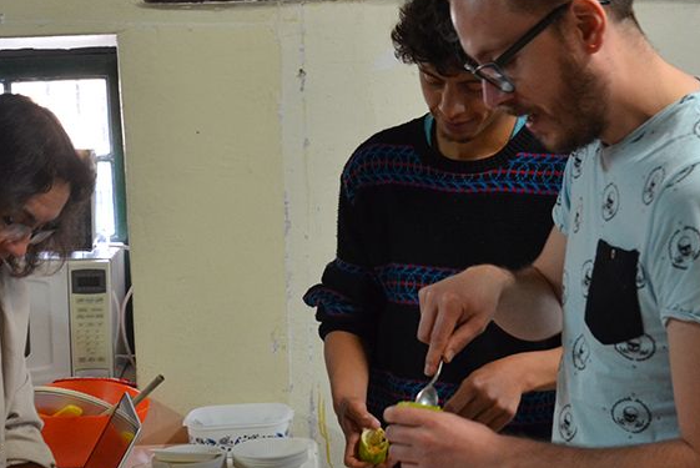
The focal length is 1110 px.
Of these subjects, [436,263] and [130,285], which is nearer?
[436,263]

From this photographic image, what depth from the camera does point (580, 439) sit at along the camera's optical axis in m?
1.51

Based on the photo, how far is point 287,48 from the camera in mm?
2957

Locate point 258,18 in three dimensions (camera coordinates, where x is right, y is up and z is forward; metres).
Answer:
(-0.24, 0.57, 2.95)

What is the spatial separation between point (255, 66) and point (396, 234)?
0.99 m

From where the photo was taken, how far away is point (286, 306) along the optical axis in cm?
301

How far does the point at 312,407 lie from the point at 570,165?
4.89ft

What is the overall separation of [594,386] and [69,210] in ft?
3.06

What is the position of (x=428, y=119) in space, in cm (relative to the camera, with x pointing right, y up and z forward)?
(16, 23, 219)

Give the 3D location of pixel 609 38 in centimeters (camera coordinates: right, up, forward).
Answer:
(33, 25, 141)

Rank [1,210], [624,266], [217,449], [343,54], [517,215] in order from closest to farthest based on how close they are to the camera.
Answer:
[624,266] < [1,210] < [517,215] < [217,449] < [343,54]

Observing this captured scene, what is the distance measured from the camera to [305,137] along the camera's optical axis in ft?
9.77

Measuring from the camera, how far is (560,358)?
5.88ft

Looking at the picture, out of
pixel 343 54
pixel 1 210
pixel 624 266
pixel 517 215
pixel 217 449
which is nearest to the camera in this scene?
pixel 624 266

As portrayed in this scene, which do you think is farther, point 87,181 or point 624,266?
point 87,181

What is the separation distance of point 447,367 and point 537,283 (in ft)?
1.08

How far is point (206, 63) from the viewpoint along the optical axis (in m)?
2.96

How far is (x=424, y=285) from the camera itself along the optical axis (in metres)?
2.10

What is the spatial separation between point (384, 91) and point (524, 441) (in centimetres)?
167

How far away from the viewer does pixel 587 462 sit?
136cm

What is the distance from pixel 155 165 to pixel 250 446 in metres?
0.88

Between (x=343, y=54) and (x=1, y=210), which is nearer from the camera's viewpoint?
(x=1, y=210)

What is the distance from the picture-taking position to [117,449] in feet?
7.76
